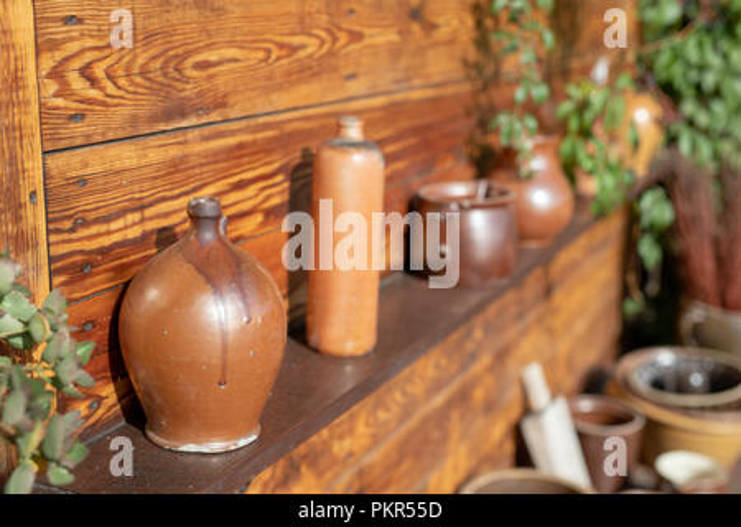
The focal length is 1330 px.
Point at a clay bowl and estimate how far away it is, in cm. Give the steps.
Position in the image: (521, 483)
Opposite edges: (466, 483), (591, 493)
Span in the image = sqrt((591 - 466)^2 + (493 - 483)^2) = 125 px
Real span: about 19.8 cm
Distance from the camera = focal length * real span / span in the image = 1330 * 19.8 / 125 = 210.7 cm
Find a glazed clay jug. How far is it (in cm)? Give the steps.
Position in the image: (201, 340)
Opposite edges: (201, 452), (205, 198)
Span in the image = sqrt((205 - 201)^2 + (452 - 198)^2) = 254 px
Real span: about 26.8 cm
Distance from the camera = focal length * real span / span in the image = 1330 * 26.8 / 254 = 140.3 cm
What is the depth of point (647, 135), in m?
2.627
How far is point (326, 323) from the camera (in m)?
1.658
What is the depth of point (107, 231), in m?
1.423
